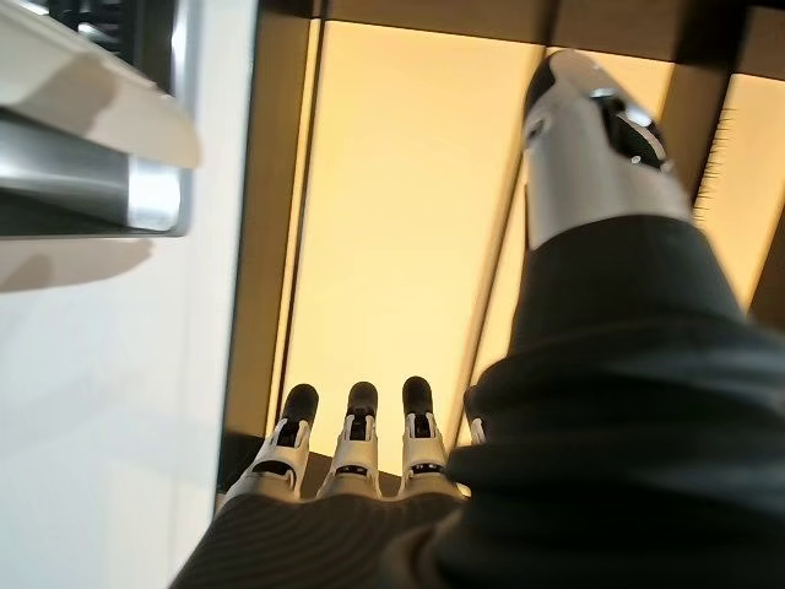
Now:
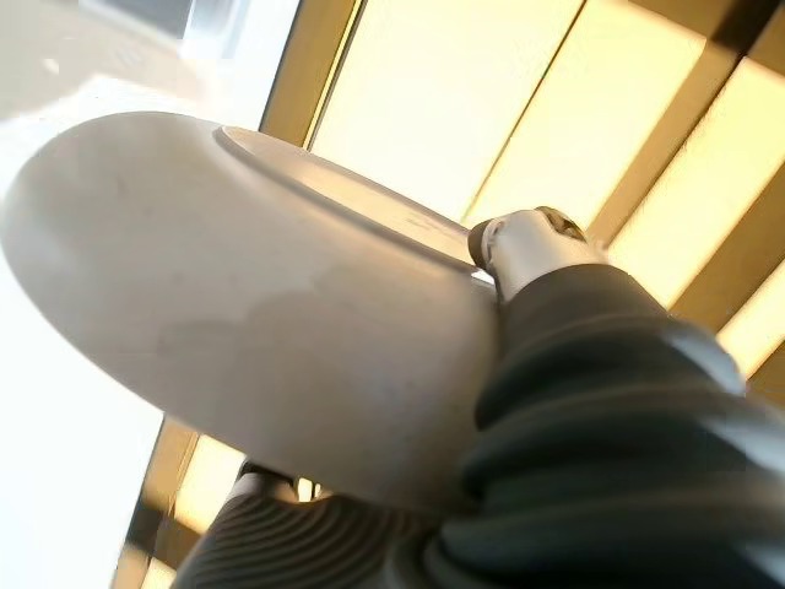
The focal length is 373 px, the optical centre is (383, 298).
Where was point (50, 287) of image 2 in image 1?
out of view
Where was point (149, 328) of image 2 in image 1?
out of view
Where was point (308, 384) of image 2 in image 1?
out of view
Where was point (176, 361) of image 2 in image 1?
out of view
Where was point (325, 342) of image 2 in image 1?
out of view
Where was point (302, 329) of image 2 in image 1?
out of view
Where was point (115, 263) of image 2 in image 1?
out of view
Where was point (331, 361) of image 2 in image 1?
out of view
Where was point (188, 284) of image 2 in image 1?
out of view
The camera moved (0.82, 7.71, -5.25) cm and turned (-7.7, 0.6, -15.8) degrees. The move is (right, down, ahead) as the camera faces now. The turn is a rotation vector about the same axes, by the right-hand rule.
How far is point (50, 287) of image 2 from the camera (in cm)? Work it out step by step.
Same point in image 1: out of view, so can't triangulate
Estimated depth ≈ 7.2 cm
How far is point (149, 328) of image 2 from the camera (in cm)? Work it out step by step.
Same point in image 1: out of view, so can't triangulate
Estimated depth ≈ 7.1 cm
